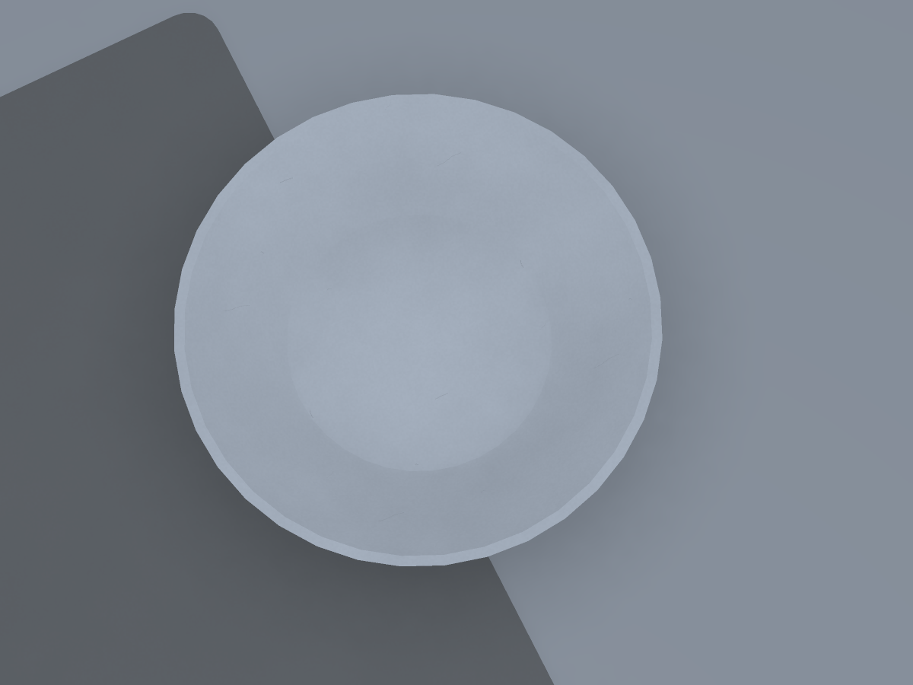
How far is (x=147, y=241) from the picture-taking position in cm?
71.8

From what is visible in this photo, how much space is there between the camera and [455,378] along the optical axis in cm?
70.3

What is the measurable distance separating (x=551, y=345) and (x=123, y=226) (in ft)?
0.440

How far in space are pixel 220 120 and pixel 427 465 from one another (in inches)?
4.94

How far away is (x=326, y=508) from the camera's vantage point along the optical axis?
680mm

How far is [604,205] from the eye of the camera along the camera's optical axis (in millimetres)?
697

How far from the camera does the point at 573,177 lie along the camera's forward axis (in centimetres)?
70.0

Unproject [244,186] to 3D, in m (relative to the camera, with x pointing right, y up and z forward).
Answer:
(-0.062, 0.046, 0.698)

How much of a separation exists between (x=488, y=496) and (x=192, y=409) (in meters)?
0.089

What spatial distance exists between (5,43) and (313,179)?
0.359 ft

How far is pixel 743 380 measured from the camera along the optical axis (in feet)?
2.319

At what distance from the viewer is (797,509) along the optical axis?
0.697 metres

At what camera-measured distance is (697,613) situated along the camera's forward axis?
27.15 inches

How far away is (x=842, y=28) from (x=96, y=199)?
234mm

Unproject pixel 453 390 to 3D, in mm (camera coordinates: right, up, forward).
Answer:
(-1, -14, 702)

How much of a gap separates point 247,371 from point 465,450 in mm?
68

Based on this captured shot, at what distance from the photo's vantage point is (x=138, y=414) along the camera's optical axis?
0.705 metres

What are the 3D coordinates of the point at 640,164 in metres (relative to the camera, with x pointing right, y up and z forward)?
(0.056, 0.054, 0.724)
